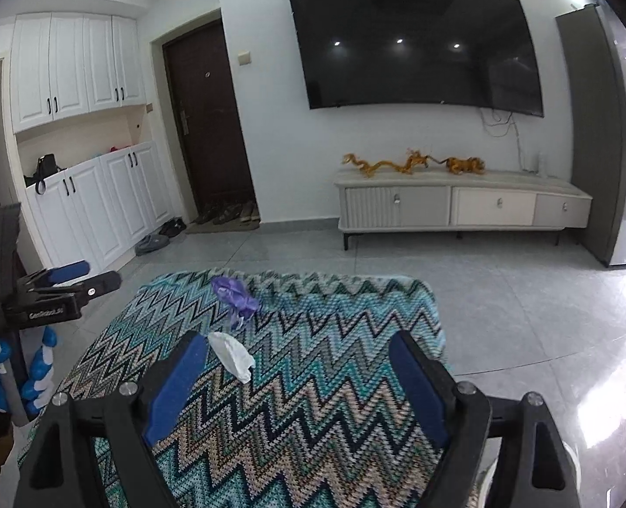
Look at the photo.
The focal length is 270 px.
closer one? the spot at [370, 254] / the spot at [127, 258]
=> The spot at [370, 254]
the spot at [134, 196] further from lens than the spot at [330, 157]
(Y/N)
=> Y
Where along the depth axis is the spot at [85, 259], counting from the camera?
=> 4.8 feet
i need the depth for the spot at [294, 200]
=> 5.9 feet
Distance between the spot at [134, 196] and the spot at [127, 258] please
=> 1.8 feet
